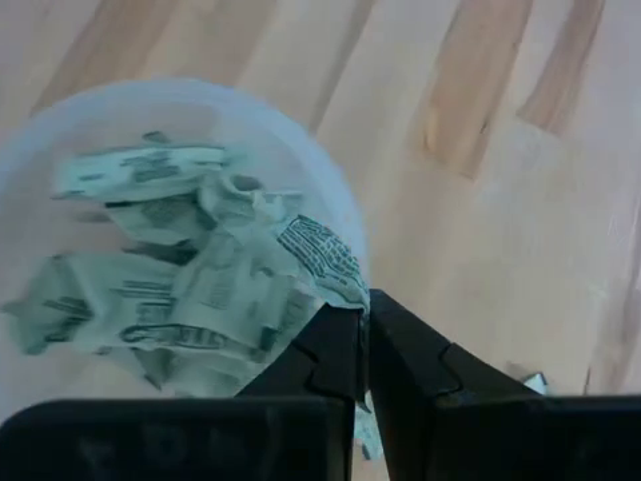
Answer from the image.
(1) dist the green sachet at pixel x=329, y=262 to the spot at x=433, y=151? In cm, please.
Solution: 14.2 cm.
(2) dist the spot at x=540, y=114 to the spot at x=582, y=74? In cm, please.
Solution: 4.3 cm.
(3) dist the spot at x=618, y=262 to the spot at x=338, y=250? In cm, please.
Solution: 19.9 cm.
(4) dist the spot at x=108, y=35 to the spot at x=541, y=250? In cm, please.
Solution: 24.3 cm.
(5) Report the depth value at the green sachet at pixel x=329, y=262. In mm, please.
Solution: 109 mm.
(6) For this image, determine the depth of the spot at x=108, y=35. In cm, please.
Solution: 21.2 cm.
